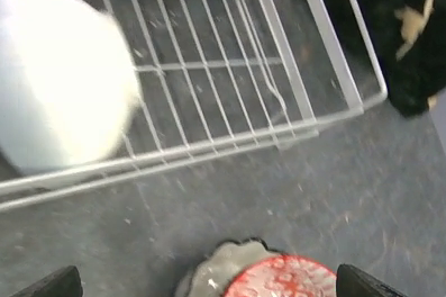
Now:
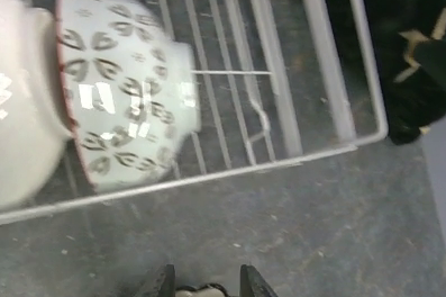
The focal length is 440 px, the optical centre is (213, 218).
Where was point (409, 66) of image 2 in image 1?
[407, 42]
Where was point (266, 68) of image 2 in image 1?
[277, 57]
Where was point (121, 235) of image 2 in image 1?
[172, 206]
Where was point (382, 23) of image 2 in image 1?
[376, 6]
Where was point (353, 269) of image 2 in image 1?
[378, 231]
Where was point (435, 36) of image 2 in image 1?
[425, 13]
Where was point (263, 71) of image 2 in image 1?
[274, 60]
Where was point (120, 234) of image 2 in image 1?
[171, 205]
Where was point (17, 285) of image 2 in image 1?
[94, 248]
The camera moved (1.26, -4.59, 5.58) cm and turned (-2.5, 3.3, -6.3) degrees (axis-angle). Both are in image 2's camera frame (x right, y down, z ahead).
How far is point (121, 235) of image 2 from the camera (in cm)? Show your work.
Match in image 1: (172, 206)
Lens distortion: small
Corrected for the turn = (172, 206) rotated by (2.5, -3.3, 6.3) degrees = (149, 181)
Shift in y = 181 - 235 = -54 px
Pixels from centre = 181 - 218 = -37 px
Depth = (focal length × move down - pixels from centre × move ahead) / shift = (440 × (-4.59) - (-37) × 5.58) / (-54) = (-2019.6 - (-206.46)) / (-54) = -1813.14 / (-54) = 33.6 cm
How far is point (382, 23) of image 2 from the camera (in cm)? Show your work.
Match in image 1: (376, 6)
Lens distortion: small
Corrected for the turn = (376, 6) rotated by (2.5, -3.3, 6.3) degrees = (374, 5)
Shift in y = 5 - 23 = -18 px
Pixels from centre = 5 - 218 = -213 px
Depth = (focal length × move down - pixels from centre × move ahead) / shift = (440 × (-4.59) - (-213) × 5.58) / (-18) = (-2019.6 - (-1188.54)) / (-18) = -831.06 / (-18) = 46.2 cm
